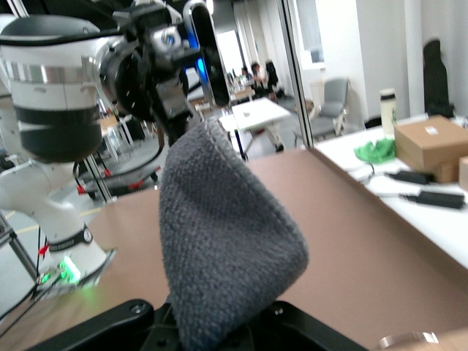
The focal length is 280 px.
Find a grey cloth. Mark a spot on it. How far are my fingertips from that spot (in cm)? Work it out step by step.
Where the fingertips would meet: pixel (217, 279), depth ~ 16.4 cm
Grey cloth: pixel (235, 248), depth ~ 11.0 cm
Ahead = object depth - fingertip depth = 11.0 - 16.4 = -5.4 cm
Right of the fingertips ~ 1.1 cm
Down from the fingertips ~ -3.2 cm
Distance = sqrt(ahead**2 + right**2 + down**2) = sqrt((-5.4)**2 + 1.1**2 + (-3.2)**2) = 6.4 cm
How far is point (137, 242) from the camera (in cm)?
103.0
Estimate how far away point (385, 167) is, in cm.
107.1
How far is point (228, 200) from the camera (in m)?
0.106
